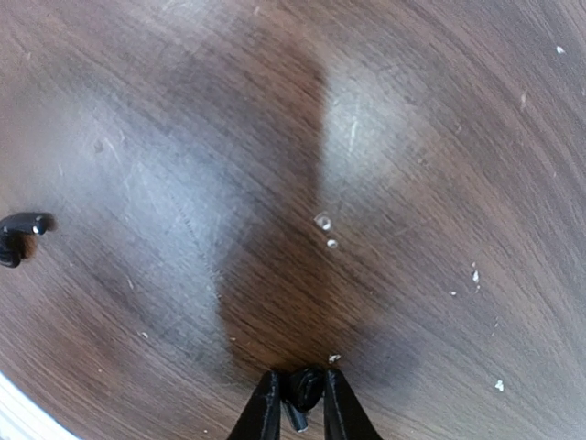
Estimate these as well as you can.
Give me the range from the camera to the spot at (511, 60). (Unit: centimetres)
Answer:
6.3 centimetres, roughly.
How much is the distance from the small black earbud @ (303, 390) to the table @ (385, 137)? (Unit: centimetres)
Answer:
Looks like 7.9 centimetres.
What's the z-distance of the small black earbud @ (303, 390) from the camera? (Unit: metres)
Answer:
It's roughly 0.089 metres from the lens.
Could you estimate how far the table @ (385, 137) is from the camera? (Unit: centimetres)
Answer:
7.1 centimetres or so.
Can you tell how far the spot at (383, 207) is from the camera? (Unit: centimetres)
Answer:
Approximately 7.5 centimetres.
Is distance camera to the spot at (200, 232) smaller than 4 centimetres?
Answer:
no
